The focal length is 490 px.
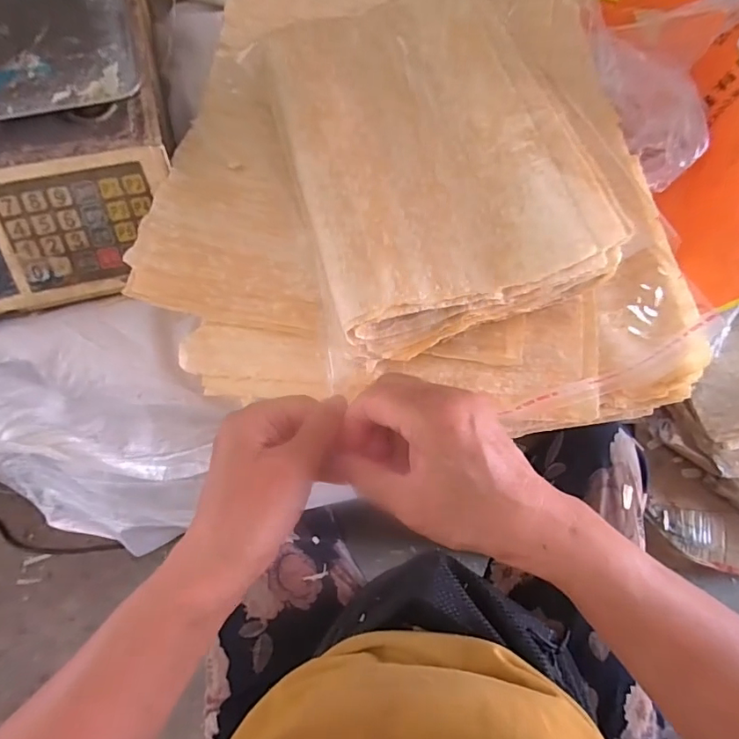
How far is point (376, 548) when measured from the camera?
568 millimetres

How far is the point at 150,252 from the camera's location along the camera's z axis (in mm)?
368

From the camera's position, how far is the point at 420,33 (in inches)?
15.24

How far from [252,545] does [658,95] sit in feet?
1.494

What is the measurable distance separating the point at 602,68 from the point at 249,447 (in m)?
0.420

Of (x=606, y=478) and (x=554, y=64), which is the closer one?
(x=554, y=64)

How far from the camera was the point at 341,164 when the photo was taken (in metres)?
0.350

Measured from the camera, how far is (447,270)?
31.2 centimetres

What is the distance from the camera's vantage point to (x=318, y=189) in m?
0.344

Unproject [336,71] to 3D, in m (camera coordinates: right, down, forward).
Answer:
(-0.024, -0.224, 0.383)

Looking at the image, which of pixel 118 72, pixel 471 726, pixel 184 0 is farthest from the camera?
pixel 184 0

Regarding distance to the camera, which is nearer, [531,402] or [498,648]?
[531,402]

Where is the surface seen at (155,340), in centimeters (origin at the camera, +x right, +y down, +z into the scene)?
(-16.6, -2.2, 39.2)

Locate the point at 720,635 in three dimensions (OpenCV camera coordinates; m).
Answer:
(0.157, 0.119, 0.207)

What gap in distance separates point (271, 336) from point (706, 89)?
436 millimetres

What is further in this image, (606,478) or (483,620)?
(606,478)

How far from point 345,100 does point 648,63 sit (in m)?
0.257

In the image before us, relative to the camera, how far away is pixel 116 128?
383 mm

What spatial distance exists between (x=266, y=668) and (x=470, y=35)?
1.807ft

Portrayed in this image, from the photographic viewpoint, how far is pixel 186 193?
15.20 inches

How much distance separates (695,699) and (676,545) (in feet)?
2.114

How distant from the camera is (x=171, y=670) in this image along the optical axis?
23.7 cm

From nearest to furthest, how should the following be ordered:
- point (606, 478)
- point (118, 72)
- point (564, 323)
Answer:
point (564, 323) → point (118, 72) → point (606, 478)
